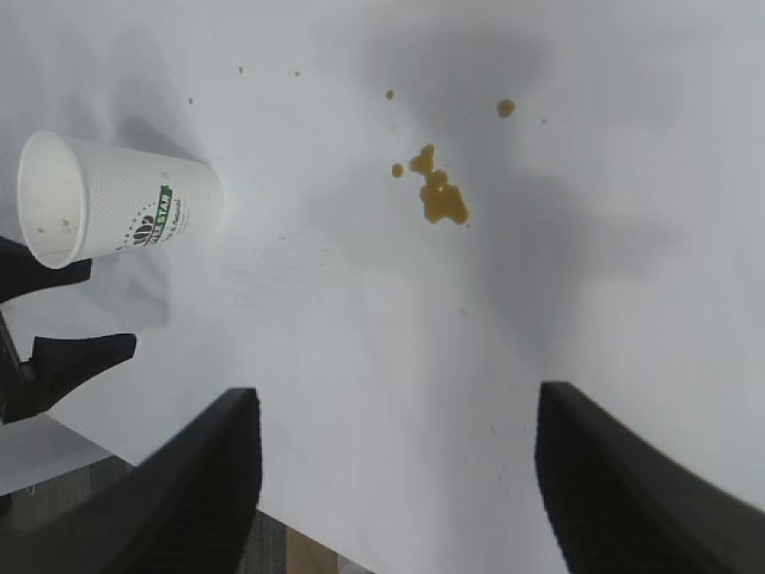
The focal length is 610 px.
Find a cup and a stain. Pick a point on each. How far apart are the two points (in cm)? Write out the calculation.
Cup: at (93, 200), depth: about 33.1 cm
Stain: at (506, 107), depth: about 32.7 cm
Gap across the image: about 22.6 cm
Depth gap = 33.1 - 32.7 = 0.4 cm
Distance = sqrt(gap across the image^2 + depth gap^2) = sqrt(22.6^2 + 0.4^2) = 22.6 cm
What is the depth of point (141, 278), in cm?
50.7
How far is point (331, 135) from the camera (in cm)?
39.3
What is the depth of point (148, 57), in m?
0.49
